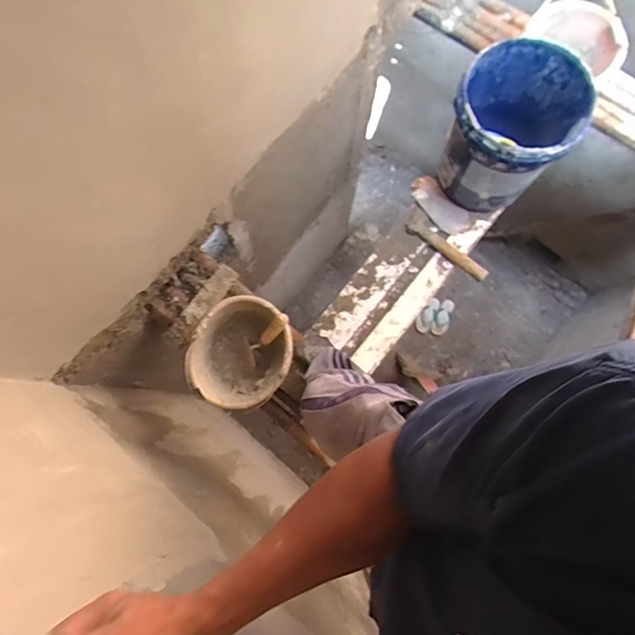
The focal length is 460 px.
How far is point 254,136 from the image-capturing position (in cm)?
108.8

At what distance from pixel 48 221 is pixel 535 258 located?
2.388 meters

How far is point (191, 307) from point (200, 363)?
0.204 meters

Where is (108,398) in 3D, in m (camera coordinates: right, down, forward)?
(-0.595, 0.230, 1.296)

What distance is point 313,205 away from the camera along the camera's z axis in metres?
1.804

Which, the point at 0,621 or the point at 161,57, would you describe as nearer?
the point at 0,621

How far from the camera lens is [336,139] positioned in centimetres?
148.3

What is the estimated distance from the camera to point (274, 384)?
1.104 metres

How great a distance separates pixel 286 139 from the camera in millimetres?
1227

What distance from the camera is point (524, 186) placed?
1.096m

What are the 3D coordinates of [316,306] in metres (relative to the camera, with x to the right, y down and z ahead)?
(-0.006, -0.065, 2.620)

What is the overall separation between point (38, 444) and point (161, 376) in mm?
851

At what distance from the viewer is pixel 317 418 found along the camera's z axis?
2.522ft

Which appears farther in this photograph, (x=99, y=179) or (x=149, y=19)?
(x=99, y=179)

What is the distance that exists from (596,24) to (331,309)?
3.032 ft

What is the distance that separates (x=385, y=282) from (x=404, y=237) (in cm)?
13.4

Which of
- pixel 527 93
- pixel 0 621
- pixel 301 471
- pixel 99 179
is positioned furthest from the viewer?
pixel 301 471

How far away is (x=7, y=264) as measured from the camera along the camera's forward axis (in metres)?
0.787

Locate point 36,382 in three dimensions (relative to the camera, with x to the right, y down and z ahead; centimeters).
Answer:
(-63.4, 14.6, 102.8)

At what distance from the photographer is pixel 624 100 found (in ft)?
3.776

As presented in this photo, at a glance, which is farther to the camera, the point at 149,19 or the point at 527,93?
the point at 527,93

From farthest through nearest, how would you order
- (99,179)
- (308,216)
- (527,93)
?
(308,216), (527,93), (99,179)

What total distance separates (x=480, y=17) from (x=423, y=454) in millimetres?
1477
